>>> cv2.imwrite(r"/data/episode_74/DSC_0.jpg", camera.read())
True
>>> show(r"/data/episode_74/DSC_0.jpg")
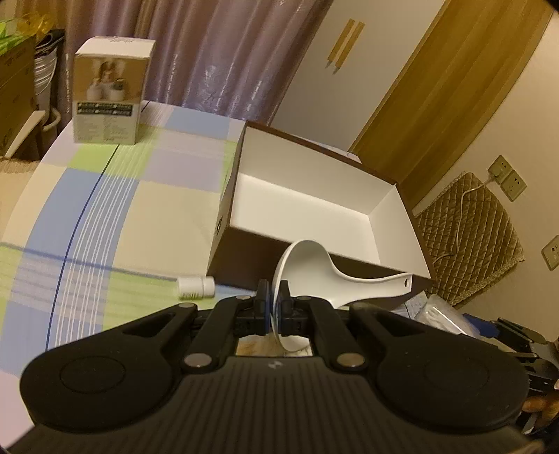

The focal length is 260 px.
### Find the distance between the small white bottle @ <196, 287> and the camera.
about 30.3 centimeters

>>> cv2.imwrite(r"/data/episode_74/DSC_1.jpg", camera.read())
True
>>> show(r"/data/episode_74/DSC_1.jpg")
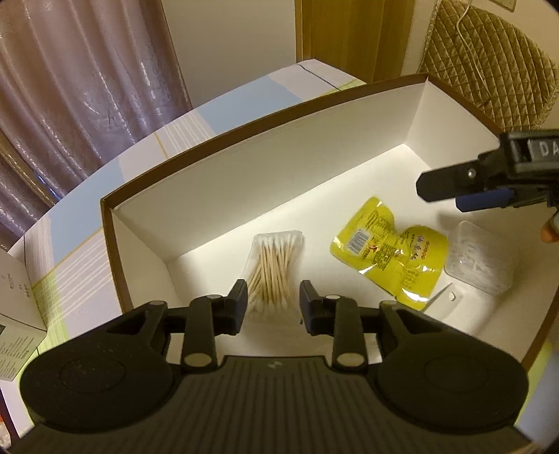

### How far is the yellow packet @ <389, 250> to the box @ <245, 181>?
about 14.6 centimeters

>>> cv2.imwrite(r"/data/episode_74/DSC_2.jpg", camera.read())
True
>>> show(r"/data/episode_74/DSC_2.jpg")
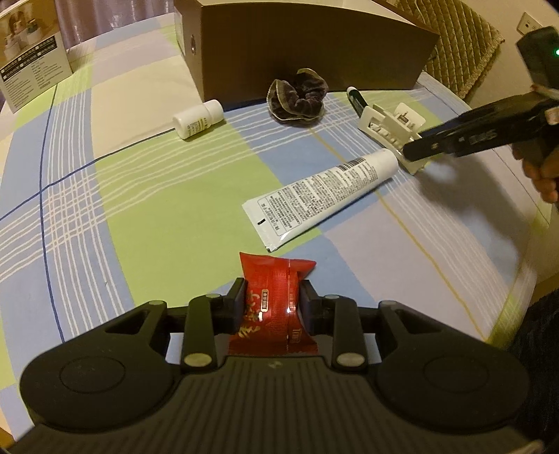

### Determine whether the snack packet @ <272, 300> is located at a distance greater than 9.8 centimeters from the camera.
yes

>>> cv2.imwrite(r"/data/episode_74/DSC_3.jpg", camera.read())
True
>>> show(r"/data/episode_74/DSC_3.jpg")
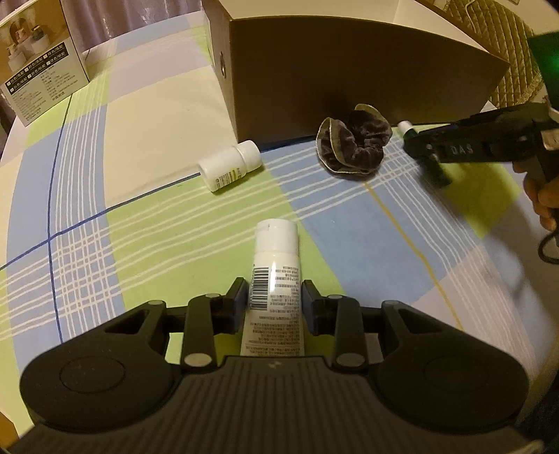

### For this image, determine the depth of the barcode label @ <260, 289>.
about 14.0 centimeters

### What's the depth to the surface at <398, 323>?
about 7.1 centimeters

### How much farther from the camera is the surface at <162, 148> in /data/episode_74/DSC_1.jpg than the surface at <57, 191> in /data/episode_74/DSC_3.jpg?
14.2 centimeters

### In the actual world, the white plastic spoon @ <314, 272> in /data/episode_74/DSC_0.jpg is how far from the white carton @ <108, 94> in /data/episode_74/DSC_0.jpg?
about 41.8 centimeters

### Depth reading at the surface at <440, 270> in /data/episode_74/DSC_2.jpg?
about 19.1 centimeters

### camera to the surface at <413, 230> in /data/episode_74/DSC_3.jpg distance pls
about 19.3 centimeters

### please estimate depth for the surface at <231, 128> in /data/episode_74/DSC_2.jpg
about 24.9 centimeters

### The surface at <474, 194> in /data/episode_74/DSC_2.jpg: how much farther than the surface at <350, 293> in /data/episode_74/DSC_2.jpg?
about 7.0 centimeters

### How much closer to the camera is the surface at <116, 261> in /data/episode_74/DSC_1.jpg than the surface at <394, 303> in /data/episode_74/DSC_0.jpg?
25.8 centimeters

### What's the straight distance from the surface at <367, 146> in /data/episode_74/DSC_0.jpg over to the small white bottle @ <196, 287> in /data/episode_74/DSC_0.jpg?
about 68.7 centimeters

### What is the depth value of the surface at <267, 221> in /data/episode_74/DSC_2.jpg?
about 19.2 centimeters

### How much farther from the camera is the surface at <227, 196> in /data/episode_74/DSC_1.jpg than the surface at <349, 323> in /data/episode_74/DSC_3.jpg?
13.8 centimeters

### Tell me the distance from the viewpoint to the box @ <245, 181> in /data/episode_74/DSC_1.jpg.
about 21.6 centimeters

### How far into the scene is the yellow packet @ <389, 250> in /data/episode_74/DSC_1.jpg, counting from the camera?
about 22.7 centimeters

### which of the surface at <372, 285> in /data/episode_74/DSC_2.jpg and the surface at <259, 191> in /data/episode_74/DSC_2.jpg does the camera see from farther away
the surface at <259, 191> in /data/episode_74/DSC_2.jpg

